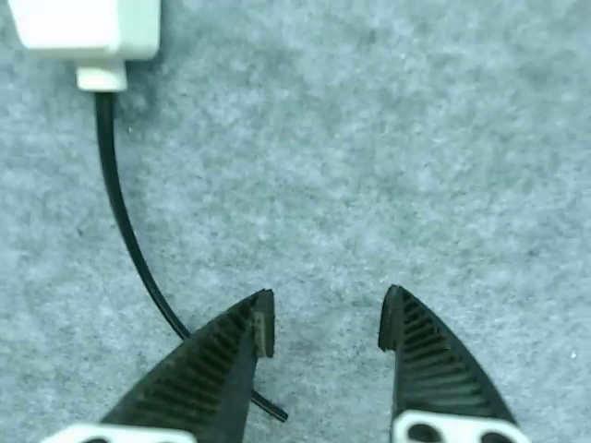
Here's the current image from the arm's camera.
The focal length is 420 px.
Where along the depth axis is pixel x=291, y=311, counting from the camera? Roughly 14.5cm
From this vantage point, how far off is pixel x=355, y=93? Roughly 11.9cm
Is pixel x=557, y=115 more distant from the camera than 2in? Yes
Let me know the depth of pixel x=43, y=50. Roughly 9.6cm
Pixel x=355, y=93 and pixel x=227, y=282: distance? Roughly 7.4cm
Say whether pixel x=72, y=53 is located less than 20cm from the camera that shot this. Yes
